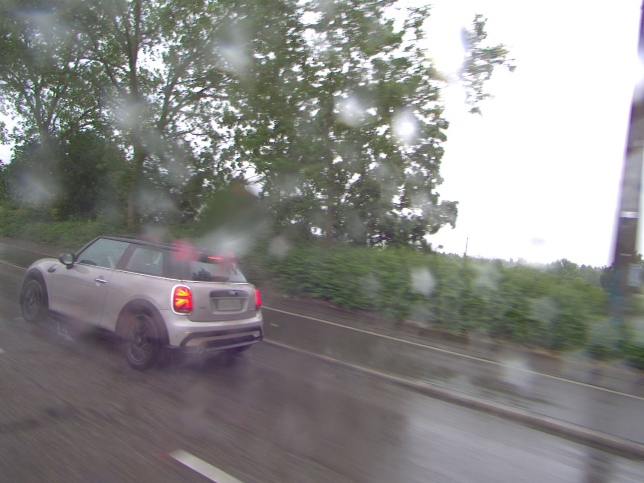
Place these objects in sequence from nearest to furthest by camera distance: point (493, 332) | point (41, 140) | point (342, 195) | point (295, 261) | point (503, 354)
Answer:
point (503, 354), point (493, 332), point (295, 261), point (342, 195), point (41, 140)

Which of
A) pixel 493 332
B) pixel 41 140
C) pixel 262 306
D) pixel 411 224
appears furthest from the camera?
pixel 41 140

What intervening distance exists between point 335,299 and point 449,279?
2976mm

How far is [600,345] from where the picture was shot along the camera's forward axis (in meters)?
7.56

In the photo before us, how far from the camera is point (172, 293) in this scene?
4260mm

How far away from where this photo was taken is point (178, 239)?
1463 cm

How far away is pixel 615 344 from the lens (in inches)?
297

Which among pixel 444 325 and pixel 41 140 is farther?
pixel 41 140

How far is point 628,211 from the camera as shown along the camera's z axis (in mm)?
7871

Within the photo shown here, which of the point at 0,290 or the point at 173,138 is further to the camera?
the point at 173,138

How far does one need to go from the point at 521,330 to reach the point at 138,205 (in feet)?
48.5

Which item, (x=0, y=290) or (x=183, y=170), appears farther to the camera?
(x=183, y=170)

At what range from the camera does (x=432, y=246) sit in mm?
18802

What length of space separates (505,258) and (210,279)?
24.7ft

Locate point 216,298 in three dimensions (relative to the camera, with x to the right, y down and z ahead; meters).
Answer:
(-1.12, 0.58, 4.20)

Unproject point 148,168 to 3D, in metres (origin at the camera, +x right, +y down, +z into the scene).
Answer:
(-7.59, -3.06, 17.57)

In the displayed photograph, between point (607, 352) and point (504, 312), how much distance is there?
74.7 inches

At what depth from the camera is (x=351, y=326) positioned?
8335mm

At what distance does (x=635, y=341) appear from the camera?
735 centimetres

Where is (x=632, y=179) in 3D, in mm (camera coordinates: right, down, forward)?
(6156, -1175, 7865)

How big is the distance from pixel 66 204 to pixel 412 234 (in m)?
19.8

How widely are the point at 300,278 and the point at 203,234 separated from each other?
5.76 metres

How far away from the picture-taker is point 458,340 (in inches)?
331
